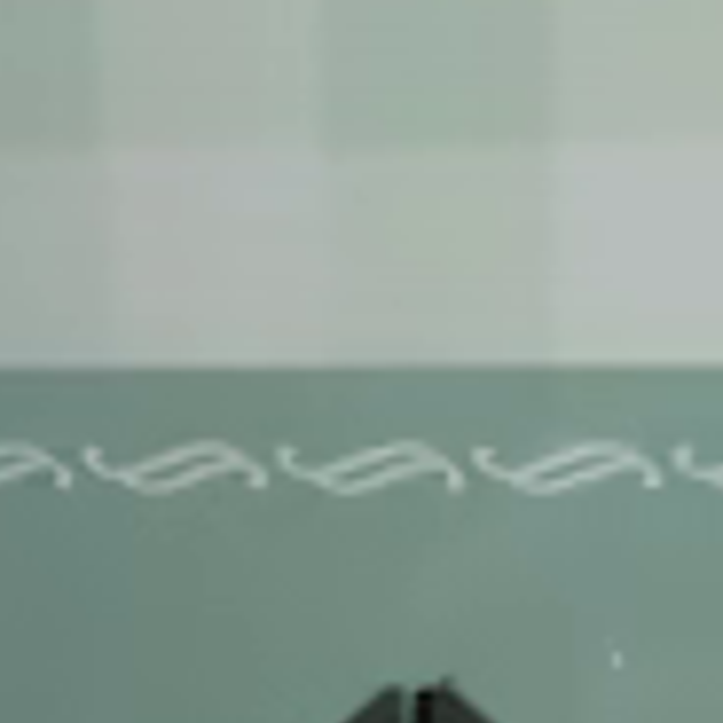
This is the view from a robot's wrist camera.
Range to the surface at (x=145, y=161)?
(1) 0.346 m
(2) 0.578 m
1
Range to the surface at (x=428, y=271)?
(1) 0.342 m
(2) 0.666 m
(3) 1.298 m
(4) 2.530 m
1
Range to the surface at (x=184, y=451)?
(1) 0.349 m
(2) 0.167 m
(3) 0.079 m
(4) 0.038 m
1
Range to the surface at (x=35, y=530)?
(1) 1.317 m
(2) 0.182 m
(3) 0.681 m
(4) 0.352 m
4
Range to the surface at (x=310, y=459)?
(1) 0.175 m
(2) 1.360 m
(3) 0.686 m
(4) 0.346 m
4
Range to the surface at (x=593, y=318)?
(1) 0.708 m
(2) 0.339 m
2
